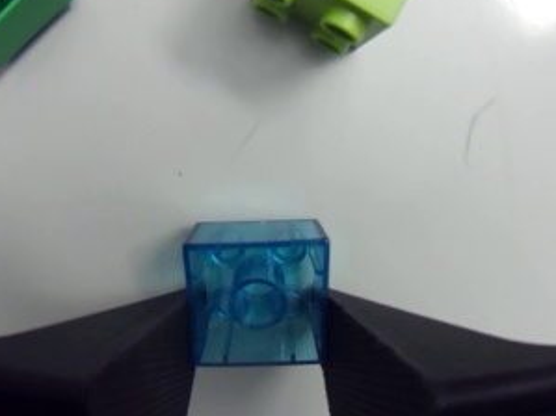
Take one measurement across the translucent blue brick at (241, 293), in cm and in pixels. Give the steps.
True size: about 3.0 cm
Edge pixels: (189, 295), (327, 290)
Size in the image = sqrt((327 - 189)^2 + (295 - 290)^2) = 138 px
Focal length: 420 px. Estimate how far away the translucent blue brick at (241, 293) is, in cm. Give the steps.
Distance = focal length * true size / size in the image = 420 * 3.0 / 138 = 9.1 cm
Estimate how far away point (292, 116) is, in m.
0.107
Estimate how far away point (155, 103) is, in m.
0.107
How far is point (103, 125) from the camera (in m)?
0.108
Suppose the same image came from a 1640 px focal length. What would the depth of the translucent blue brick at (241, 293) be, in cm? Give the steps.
Distance = focal length * true size / size in the image = 1640 * 3.0 / 138 = 35.7 cm
